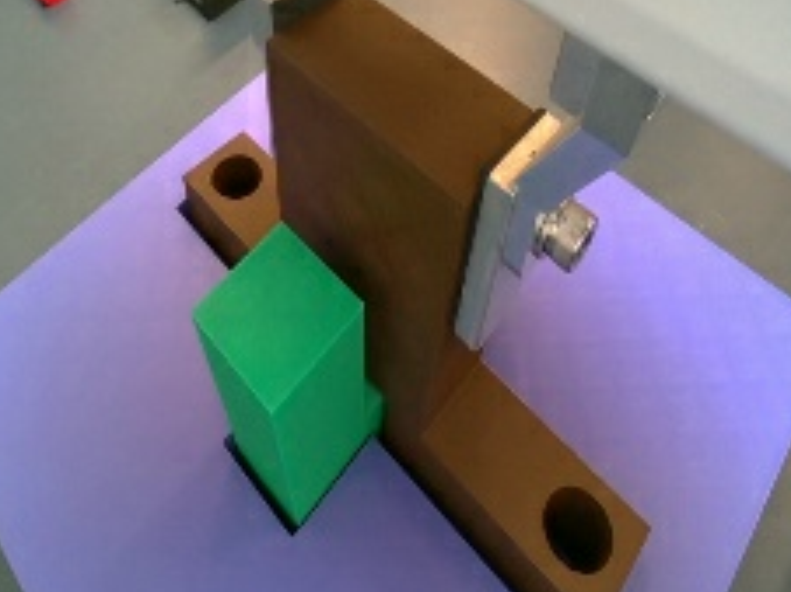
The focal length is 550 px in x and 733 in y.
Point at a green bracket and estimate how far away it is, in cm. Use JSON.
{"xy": [278, 366], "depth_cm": 12.3}
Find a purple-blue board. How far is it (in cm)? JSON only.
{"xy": [89, 488], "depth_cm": 17.0}
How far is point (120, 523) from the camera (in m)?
0.165
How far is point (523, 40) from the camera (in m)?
0.343
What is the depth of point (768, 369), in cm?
18.1
